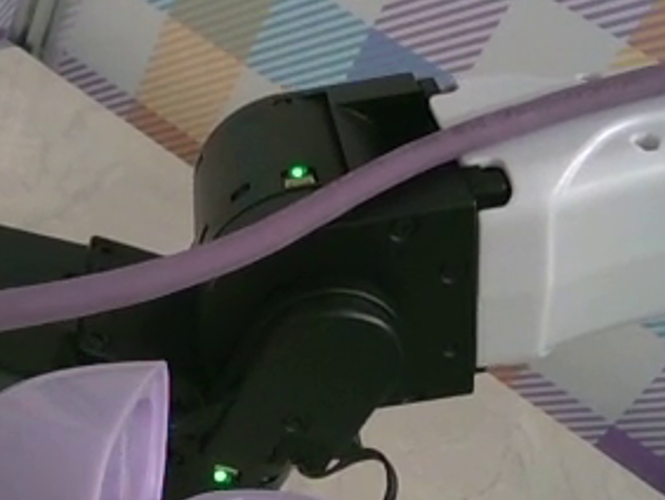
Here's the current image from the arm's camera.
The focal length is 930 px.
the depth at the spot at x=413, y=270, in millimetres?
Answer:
I'd estimate 208 mm.
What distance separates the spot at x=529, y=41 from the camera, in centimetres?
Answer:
Roughly 74.4 cm.
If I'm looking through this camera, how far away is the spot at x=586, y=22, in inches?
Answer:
Maybe 28.6 in.
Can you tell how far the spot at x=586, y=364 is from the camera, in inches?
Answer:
I'd estimate 31.6 in.
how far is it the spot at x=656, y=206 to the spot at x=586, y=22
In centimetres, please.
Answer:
I get 54.5 cm.
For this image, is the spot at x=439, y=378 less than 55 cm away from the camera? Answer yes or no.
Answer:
yes
